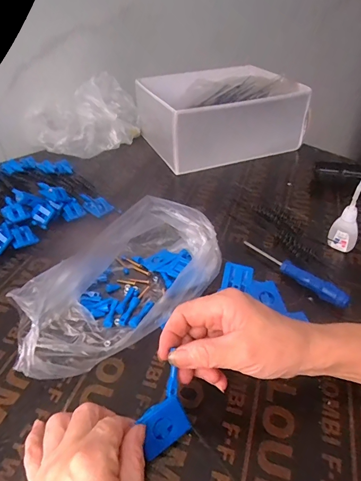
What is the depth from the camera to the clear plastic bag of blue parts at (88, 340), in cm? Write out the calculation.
Edge pixels: (13, 368), (213, 227)
Physical size across the view ≈ 27.8 cm
Size in pixels = √((213 - 13)² + (368 - 227)²) = 245 px
Focal length ≈ 350 px
Distance from the camera = focal length · physical size / size in pixels = 350 · 27.8 / 245 = 39.7 cm
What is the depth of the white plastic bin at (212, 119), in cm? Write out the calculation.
Edge pixels: (139, 126), (310, 104)
Physical size across the view ≈ 36.6 cm
Size in pixels = √((310 - 139)² + (126 - 104)²) = 172 px
Distance from the camera = focal length · physical size / size in pixels = 350 · 36.6 / 172 = 74.5 cm
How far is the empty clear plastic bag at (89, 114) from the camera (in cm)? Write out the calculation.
Edge pixels: (34, 145), (129, 95)
Physical size across the view ≈ 23.5 cm
Size in pixels = √((129 - 34)² + (145 - 95)²) = 107 px
Distance from the camera = focal length · physical size / size in pixels = 350 · 23.5 / 107 = 76.9 cm
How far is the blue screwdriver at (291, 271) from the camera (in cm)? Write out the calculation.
Edge pixels: (243, 243), (350, 298)
Physical size across the view ≈ 15.1 cm
Size in pixels = √((350 - 243)² + (298 - 243)²) = 120 px
Distance from the camera = focal length · physical size / size in pixels = 350 · 15.1 / 120 = 44.0 cm
